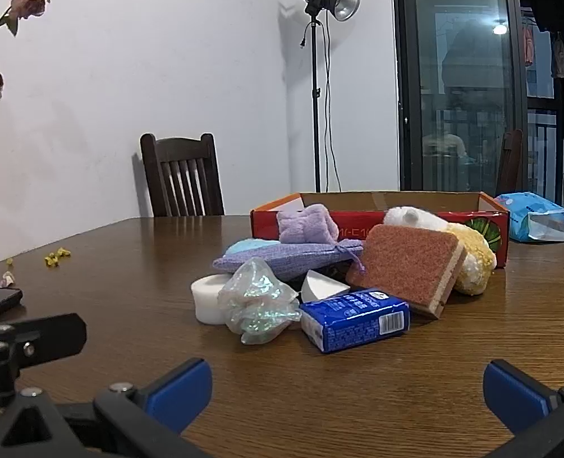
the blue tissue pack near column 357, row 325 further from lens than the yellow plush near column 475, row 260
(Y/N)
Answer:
N
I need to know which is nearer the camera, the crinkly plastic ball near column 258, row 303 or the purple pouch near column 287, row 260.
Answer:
crinkly plastic ball
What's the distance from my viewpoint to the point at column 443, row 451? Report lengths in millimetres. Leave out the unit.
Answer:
171
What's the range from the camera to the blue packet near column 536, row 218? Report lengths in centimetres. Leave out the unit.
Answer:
54.4
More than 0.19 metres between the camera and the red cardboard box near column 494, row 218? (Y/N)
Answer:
Y
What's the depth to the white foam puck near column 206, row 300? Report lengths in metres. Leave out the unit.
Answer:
0.357
